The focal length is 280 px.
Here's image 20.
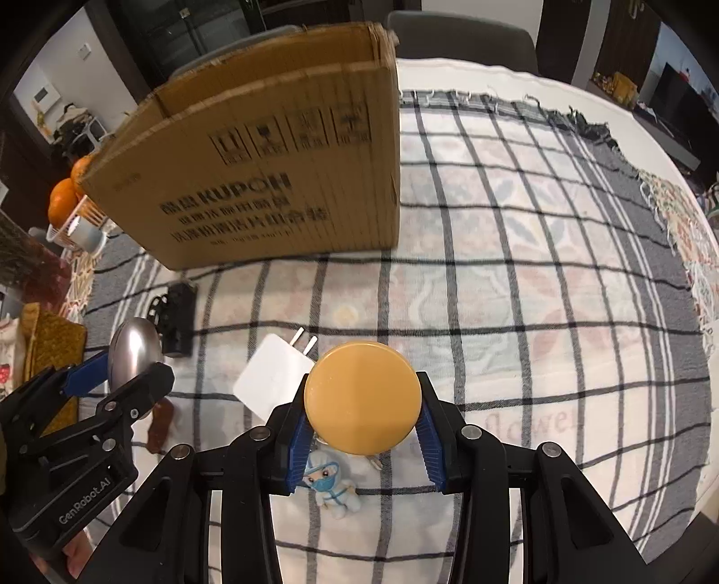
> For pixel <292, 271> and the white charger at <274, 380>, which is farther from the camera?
Pixel <292, 271>.
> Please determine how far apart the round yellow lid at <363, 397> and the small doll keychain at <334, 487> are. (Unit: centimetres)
About 10.5 cm.
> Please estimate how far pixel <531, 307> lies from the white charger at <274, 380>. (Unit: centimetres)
About 19.9 cm.
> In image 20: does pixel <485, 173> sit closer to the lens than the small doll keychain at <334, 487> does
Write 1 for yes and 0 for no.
0
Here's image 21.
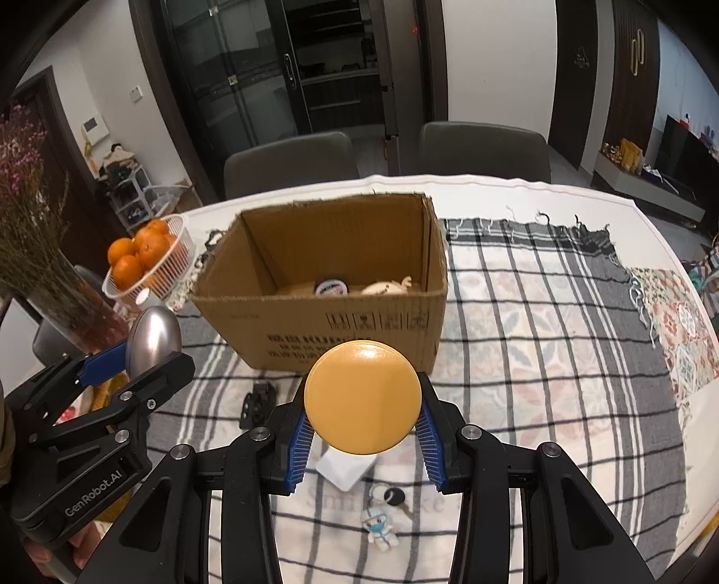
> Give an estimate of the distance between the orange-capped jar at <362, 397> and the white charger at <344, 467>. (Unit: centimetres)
About 20.3 cm.
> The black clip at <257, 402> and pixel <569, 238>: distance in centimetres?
About 58.2 cm.
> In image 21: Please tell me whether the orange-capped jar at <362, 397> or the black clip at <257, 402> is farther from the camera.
The black clip.
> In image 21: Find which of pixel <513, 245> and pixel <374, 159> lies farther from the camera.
Pixel <374, 159>.
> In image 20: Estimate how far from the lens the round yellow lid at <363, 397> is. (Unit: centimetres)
About 8.6 cm.
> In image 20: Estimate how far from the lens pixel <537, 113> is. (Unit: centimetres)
About 29.1 cm.
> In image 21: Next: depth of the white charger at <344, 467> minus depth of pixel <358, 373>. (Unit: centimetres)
About 15.5 cm.
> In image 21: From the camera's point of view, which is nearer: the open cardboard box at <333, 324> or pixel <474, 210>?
The open cardboard box at <333, 324>.
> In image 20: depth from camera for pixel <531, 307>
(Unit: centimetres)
About 19.2 cm.
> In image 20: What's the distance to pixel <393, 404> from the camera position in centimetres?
About 8.6 cm.
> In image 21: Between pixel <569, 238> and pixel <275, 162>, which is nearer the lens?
Pixel <569, 238>.
